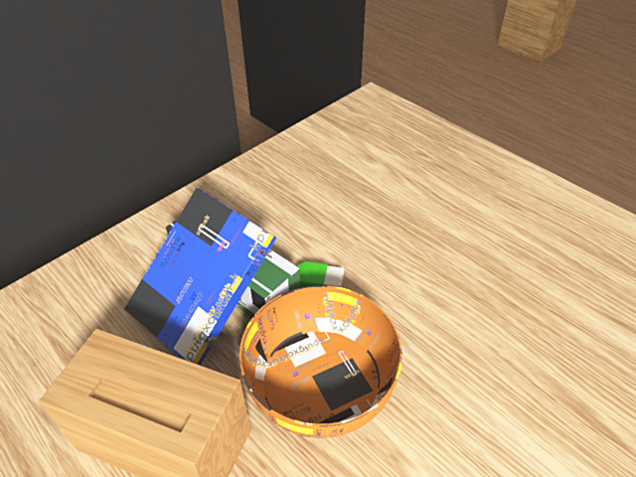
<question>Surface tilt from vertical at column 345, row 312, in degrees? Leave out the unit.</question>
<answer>18</answer>
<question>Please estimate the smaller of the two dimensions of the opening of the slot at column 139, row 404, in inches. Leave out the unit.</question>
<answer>0.5</answer>
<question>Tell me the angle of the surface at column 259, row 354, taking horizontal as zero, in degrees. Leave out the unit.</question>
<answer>64</answer>
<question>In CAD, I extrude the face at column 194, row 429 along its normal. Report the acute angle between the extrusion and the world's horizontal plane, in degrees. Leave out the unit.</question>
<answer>90</answer>
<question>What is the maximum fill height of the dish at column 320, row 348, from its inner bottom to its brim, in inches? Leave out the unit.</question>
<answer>1.5</answer>
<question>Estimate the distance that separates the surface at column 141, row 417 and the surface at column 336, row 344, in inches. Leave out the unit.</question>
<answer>6.1</answer>
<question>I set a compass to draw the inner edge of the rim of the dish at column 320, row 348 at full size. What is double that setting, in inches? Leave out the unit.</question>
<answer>4.1</answer>
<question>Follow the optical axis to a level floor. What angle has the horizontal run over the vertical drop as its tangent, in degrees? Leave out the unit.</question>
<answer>44</answer>
